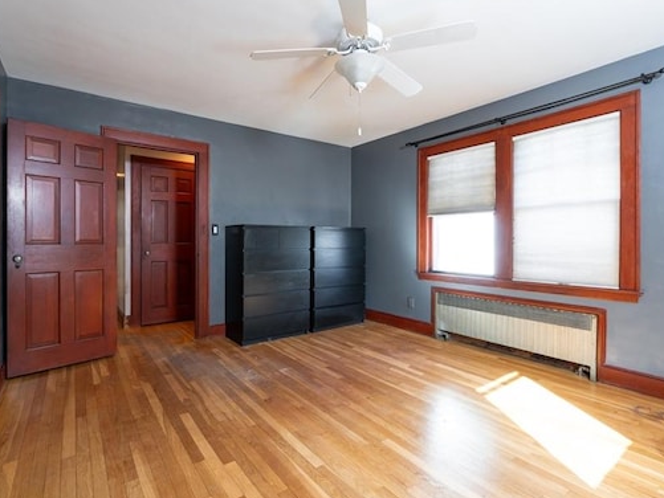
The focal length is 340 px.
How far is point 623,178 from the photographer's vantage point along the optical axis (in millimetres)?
2707

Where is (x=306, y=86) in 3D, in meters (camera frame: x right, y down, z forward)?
(-0.23, -1.44, 3.09)

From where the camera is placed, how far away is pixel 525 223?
130 inches

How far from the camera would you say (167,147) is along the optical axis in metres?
3.63

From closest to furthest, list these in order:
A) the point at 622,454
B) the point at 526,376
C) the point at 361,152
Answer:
the point at 622,454, the point at 526,376, the point at 361,152

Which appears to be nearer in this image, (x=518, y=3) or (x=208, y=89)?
(x=518, y=3)

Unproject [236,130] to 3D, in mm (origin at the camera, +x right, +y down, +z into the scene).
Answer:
(-1151, -1414, 4106)

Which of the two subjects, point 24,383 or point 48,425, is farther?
point 24,383

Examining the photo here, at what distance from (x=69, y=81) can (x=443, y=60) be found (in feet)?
10.3

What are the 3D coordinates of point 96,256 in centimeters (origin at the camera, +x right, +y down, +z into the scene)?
(-214, 7, 303)

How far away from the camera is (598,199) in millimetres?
2851

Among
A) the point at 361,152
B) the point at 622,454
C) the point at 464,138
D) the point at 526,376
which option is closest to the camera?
the point at 622,454

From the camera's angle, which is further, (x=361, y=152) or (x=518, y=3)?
(x=361, y=152)

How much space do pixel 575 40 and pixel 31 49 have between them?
3.86 metres

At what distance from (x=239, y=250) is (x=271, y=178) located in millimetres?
1187

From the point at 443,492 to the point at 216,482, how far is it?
102 centimetres

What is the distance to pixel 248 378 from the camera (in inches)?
108

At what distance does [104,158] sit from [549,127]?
13.1ft

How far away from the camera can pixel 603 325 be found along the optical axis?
2.78 meters

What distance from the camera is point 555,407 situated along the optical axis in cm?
234

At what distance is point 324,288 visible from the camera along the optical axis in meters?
4.25

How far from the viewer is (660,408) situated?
233cm

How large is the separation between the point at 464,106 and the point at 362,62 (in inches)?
78.2
